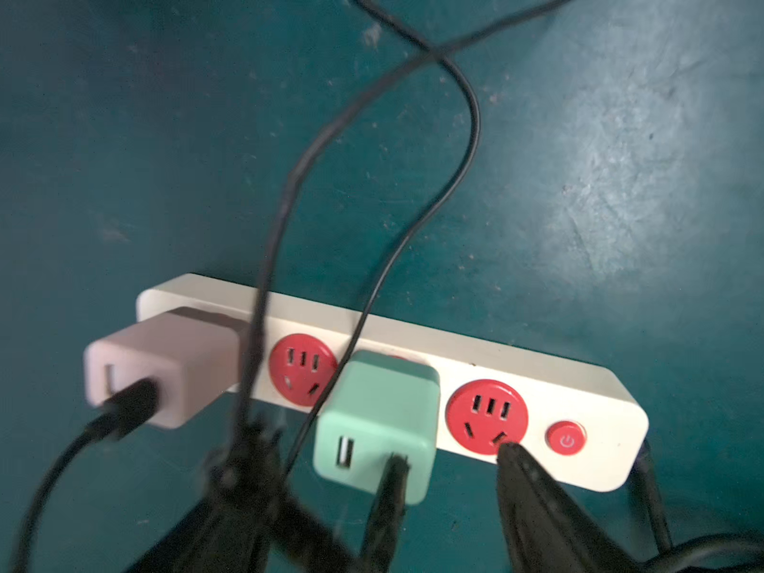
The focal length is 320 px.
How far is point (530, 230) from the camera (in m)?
0.151
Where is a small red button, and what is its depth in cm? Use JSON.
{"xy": [564, 434], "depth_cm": 14.0}
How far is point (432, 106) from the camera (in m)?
0.145
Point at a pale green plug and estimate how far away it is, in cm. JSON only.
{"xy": [379, 412], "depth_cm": 10.9}
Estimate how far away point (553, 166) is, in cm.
14.3
